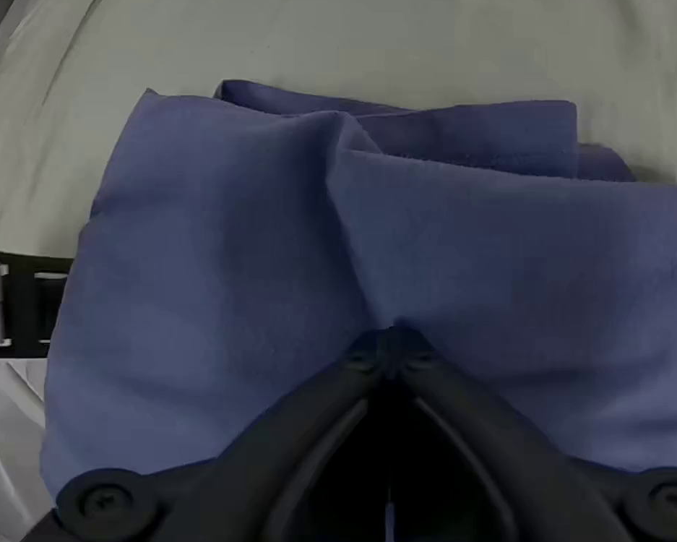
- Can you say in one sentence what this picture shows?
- A dark gripper is closed over a folded piece of blue-purple fabric lying on a pale, wrinkled cloth surface.
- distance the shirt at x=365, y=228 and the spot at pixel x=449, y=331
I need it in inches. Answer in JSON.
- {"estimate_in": 1.5}
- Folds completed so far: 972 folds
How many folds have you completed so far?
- 972 folds
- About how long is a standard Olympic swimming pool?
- 50 meters
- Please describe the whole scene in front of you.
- A bundle of blue-purple cloth, folded over in layers, lies on a pale, slightly wrinkled sheet. My black gripper reaches in from the bottom with its fingertips together at the fabric. A black object with lighter markings is partly visible at the left edge.
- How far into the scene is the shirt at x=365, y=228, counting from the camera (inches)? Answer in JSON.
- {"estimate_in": 4.6}
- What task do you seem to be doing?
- Folding or handling a piece of cloth
